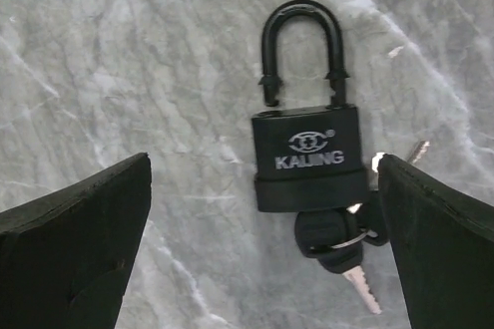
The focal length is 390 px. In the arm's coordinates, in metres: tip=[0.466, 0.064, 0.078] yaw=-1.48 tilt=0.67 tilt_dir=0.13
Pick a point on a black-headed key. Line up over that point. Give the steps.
Black-headed key: at (328, 235)
Where the gripper would land: (270, 137)
Gap right in the image ≈ 0.029 m
Gap up in the image ≈ -0.051 m
Image right, in the arm's axes = (cos(yaw), sin(yaw)) = (cos(-1.48), sin(-1.48)) = (0.091, -0.996)
Image up, in the arm's axes = (-sin(yaw), cos(yaw)) = (0.996, 0.091)
Move = gap right * image right + gap up * image up = 0.029 * (0.091, -0.996) + (-0.051) * (0.996, 0.091) = (-0.048, -0.034) m
New position = tip + move = (0.466, 0.064) + (-0.048, -0.034) = (0.418, 0.030) m
Length of the move = sqrt((-0.048)^2 + (-0.034)^2) = 0.059 m
Lined up before the move (within 0.02 m)? 0.059 >= 0.02, so no
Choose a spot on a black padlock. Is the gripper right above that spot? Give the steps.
Black padlock: at (311, 168)
Where the gripper would land: (270, 137)
Gap right in the image ≈ 0.020 m
Gap up in the image ≈ -0.014 m
Image right, in the arm's axes = (cos(yaw), sin(yaw)) = (cos(-1.48), sin(-1.48)) = (0.091, -0.996)
Image up, in the arm's axes = (-sin(yaw), cos(yaw)) = (0.996, 0.091)
Move = gap right * image right + gap up * image up = 0.020 * (0.091, -0.996) + (-0.014) * (0.996, 0.091) = (-0.012, -0.021) m
New position = tip + move = (0.466, 0.064) + (-0.012, -0.021) = (0.454, 0.043) m
Length of the move = sqrt((-0.012)^2 + (-0.021)^2) = 0.024 m
Lined up (within 0.02 m)? 0.024 >= 0.02, so no
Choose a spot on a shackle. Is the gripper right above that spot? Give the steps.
Shackle: at (306, 8)
Where the gripper would land: (270, 137)
Gap right in the image ≈ 0.017 m
Gap up in the image ≈ 0.062 m
Image right, in the arm's axes = (cos(yaw), sin(yaw)) = (cos(-1.48), sin(-1.48)) = (0.091, -0.996)
Image up, in the arm's axes = (-sin(yaw), cos(yaw)) = (0.996, 0.091)
Move = gap right * image right + gap up * image up = 0.017 * (0.091, -0.996) + 0.062 * (0.996, 0.091) = (0.063, -0.011) m
New position = tip + move = (0.466, 0.064) + (0.063, -0.011) = (0.529, 0.053) m
Length of the move = sqrt(0.063^2 + (-0.011)^2) = 0.064 m
Lined up (within 0.02 m)? 0.064 >= 0.02, so no
